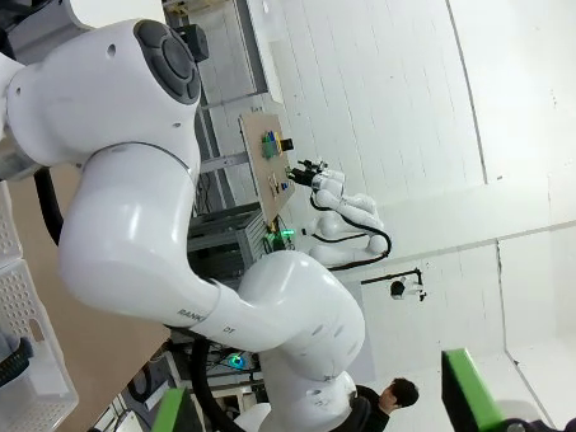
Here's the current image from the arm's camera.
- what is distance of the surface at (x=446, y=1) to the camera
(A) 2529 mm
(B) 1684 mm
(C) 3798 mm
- C
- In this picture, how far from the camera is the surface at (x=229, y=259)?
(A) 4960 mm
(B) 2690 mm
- B
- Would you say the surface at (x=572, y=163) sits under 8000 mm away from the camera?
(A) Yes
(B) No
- A
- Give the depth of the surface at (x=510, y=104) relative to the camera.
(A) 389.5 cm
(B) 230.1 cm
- A
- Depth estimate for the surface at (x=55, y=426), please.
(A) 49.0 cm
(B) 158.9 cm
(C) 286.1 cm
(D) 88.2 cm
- A
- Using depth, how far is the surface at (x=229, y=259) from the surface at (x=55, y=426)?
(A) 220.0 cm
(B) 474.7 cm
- A
